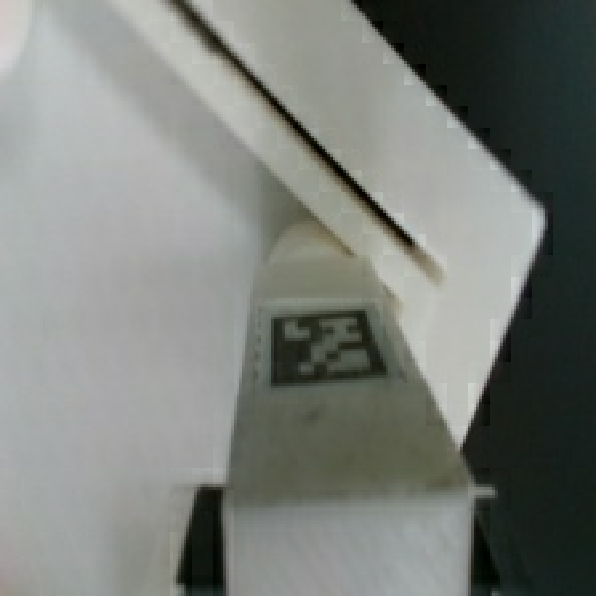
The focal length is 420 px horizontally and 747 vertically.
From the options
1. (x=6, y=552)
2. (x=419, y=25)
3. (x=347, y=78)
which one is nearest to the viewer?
(x=347, y=78)

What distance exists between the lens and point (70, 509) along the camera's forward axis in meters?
0.151

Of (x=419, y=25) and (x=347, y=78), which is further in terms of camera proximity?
(x=419, y=25)

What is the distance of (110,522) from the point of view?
15.2cm

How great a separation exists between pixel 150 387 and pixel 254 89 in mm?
72

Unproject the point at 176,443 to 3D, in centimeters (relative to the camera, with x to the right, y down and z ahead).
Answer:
(-4.4, 3.0, 14.8)

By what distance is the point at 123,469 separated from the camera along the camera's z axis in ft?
0.490

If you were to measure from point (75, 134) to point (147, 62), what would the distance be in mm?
27

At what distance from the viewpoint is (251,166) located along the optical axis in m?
0.135

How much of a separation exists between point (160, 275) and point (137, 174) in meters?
0.020

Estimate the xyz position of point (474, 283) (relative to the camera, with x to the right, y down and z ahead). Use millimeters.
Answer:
(47, -2, 115)

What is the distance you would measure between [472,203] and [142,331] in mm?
106

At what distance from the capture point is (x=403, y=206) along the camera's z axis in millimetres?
112

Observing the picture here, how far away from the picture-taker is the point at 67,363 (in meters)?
0.144

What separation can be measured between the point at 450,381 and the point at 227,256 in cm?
7.3

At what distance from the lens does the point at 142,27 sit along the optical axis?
0.104 m

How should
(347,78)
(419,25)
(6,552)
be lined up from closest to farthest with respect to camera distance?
(347,78), (419,25), (6,552)

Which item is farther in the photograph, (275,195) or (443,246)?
(275,195)

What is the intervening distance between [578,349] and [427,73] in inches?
3.03

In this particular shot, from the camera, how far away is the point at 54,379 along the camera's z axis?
0.145 meters

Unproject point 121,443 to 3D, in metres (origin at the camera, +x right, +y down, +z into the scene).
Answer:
(-0.064, 0.030, 0.148)

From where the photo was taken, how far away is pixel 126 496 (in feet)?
0.495
